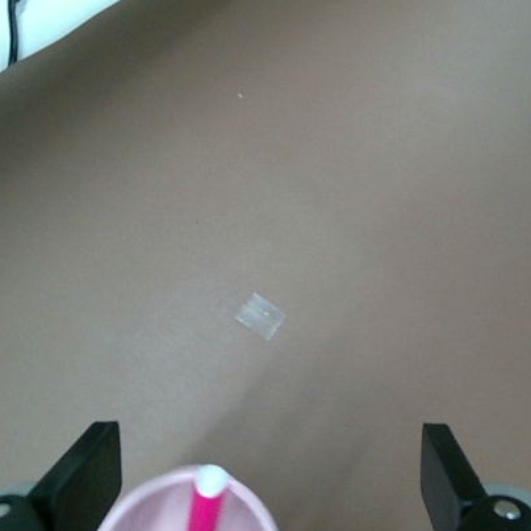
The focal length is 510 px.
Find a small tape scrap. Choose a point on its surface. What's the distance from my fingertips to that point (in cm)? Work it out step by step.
Where the fingertips would meet: at (273, 432), depth ~ 16.4 cm
Small tape scrap: at (258, 313), depth ~ 37.3 cm
Forward = object depth - fingertip depth = 37.3 - 16.4 = 20.9 cm
Right of the fingertips ~ -2.4 cm
Down from the fingertips ~ -0.8 cm
Straight-line distance = sqrt(forward**2 + right**2 + down**2) = sqrt(20.9**2 + (-2.4)**2 + (-0.8)**2) = 21.1 cm
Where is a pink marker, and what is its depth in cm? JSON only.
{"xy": [212, 480], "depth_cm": 23.4}
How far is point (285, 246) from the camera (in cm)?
39.5
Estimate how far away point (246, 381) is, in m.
0.354
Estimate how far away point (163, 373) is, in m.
0.346
